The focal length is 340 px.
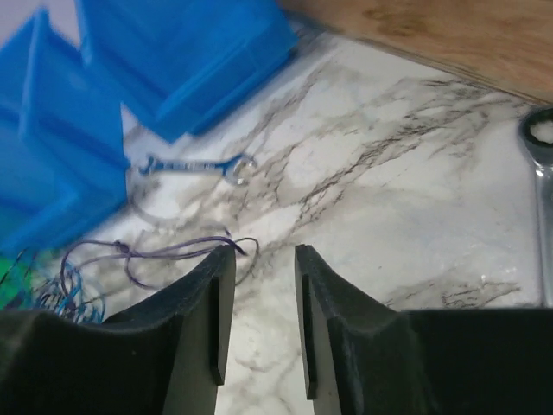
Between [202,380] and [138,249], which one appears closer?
[202,380]

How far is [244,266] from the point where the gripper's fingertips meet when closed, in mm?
124

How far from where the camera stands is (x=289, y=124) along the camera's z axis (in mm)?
296

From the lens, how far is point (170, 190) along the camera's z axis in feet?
1.119

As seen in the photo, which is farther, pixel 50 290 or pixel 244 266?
pixel 50 290

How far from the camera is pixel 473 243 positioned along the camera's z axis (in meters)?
0.198

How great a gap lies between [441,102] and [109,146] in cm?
32.8

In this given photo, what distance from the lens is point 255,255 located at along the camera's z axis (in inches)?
10.54

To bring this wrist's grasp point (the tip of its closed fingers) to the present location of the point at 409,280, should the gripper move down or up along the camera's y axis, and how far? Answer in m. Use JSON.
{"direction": "down", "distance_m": 0.024}

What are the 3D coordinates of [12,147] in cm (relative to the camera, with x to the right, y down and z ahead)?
(-33.4, -7.8, 42.1)

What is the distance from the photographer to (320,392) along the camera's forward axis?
88 millimetres

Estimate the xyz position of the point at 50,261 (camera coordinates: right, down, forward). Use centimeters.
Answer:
(-27.3, 6.2, 40.2)

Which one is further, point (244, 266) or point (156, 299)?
point (244, 266)

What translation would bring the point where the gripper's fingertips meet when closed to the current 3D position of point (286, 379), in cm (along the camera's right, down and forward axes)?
(1.1, 9.3, 7.5)

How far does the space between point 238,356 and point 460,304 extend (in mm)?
153

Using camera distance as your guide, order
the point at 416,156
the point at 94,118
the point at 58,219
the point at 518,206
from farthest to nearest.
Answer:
the point at 94,118
the point at 58,219
the point at 416,156
the point at 518,206

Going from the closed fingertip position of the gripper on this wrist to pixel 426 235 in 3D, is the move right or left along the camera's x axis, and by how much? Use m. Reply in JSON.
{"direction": "right", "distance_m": 0.099}

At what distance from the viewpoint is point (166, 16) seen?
1.426 ft

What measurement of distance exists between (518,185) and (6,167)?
0.509 m

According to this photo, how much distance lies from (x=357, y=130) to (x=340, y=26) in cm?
10.2

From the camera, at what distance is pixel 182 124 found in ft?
1.020

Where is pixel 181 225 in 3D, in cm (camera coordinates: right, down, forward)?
(-9.1, 1.5, 31.8)

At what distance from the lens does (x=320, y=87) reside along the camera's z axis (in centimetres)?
29.3

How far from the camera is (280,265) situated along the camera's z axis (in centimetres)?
25.4

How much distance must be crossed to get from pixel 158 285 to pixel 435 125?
26.1 cm

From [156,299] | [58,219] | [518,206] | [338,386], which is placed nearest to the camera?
[338,386]

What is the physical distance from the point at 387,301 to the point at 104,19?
0.378 m
